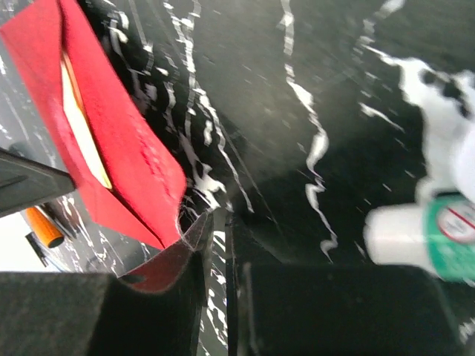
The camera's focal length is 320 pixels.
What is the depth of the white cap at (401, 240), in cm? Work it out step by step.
True size ≈ 1.5 cm
Edge pixels: (367, 246), (425, 237)
Size in pixels = √((425 − 367)² + (246 − 237)²) = 59 px
Depth = focal length × true size ÷ size in pixels = 320 × 1.5 ÷ 59 = 8.1 cm
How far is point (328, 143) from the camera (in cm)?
10.0
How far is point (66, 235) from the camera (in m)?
0.423
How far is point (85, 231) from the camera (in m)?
0.356
